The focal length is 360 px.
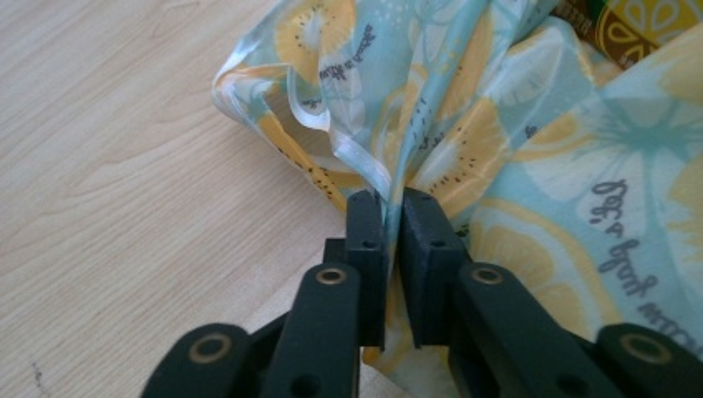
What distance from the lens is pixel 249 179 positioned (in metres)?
0.149

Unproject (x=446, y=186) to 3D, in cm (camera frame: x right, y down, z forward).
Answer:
(2.8, -0.4, 10.7)

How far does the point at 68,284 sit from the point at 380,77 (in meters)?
0.151

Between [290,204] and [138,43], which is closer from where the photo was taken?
[290,204]

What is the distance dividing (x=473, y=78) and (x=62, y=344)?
17.9cm

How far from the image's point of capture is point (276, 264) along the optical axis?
5.29 inches

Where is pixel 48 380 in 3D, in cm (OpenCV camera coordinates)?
(-11.4, 6.9, 13.5)

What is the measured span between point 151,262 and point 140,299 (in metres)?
0.014

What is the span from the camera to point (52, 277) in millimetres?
151

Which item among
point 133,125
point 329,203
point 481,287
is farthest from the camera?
point 133,125

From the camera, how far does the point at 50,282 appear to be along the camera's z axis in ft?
0.493

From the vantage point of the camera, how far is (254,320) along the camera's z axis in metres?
0.128

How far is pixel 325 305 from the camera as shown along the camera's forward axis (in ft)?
0.203

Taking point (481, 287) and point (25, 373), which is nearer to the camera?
point (481, 287)

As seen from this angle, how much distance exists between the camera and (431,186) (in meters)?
0.108

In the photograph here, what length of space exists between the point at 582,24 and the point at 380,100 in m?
0.085

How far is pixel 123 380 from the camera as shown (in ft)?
0.426

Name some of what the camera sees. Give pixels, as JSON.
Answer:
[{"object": "hemmed fabric", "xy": [393, 206]}]
